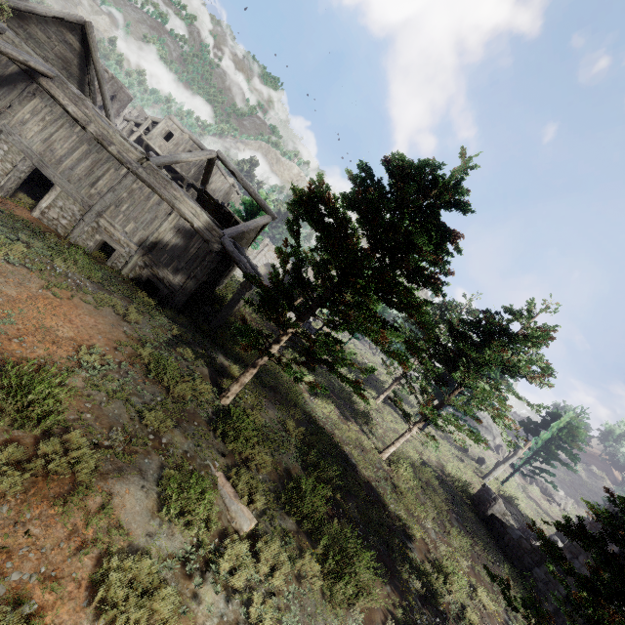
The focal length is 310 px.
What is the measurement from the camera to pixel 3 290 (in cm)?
752

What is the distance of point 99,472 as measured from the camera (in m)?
5.53

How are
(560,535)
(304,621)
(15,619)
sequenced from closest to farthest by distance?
1. (15,619)
2. (304,621)
3. (560,535)

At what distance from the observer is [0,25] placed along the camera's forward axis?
1223 cm

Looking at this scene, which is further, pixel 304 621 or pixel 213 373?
pixel 213 373

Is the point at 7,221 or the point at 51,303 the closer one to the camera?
the point at 51,303

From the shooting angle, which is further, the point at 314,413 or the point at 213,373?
the point at 314,413

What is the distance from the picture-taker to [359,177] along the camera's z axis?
34.3ft

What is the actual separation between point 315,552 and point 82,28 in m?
26.4

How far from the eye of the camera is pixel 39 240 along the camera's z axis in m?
10.3

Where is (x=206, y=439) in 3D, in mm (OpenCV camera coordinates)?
(-2797, 3364, 8250)

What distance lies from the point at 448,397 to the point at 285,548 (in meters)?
12.0

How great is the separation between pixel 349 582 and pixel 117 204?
1555cm

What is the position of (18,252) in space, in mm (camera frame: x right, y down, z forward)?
(-7950, -1622, 8438)

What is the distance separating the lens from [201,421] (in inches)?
347

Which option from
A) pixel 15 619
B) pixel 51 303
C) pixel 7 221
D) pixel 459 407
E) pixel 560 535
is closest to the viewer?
pixel 15 619

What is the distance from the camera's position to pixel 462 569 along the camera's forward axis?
12.3m

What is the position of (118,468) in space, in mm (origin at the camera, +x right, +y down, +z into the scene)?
(-3630, 2917, 5852)

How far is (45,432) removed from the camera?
5.49 meters

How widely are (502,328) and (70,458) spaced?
1717 centimetres

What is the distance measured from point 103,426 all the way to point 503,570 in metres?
17.5

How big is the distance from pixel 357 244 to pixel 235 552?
7.21 metres

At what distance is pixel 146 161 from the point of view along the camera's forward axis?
44.9 feet
